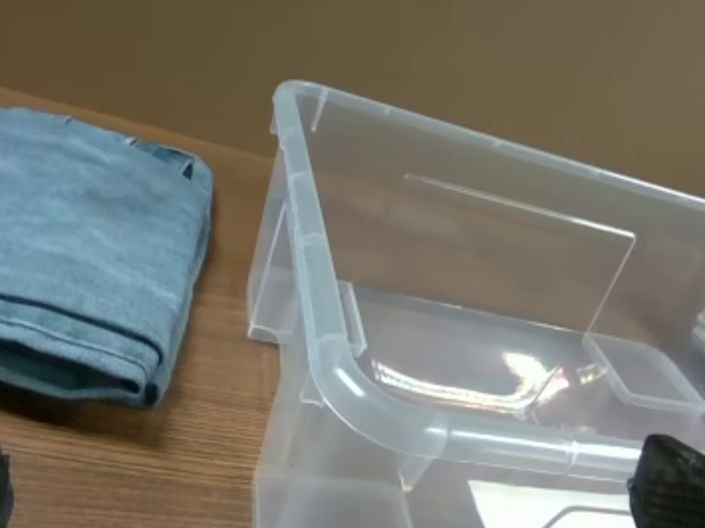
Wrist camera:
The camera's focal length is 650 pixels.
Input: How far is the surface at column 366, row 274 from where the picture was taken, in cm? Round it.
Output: 47 cm from the camera.
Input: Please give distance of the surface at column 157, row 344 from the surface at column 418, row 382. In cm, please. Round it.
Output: roughly 18 cm
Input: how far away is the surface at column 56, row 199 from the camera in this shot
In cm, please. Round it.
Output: The surface at column 56, row 199 sits about 35 cm away.
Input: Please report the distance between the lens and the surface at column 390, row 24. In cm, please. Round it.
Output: It's 56 cm away.
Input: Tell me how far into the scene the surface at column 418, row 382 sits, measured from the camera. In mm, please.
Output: Close to 410 mm.
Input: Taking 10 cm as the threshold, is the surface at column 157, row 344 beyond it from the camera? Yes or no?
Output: Yes.
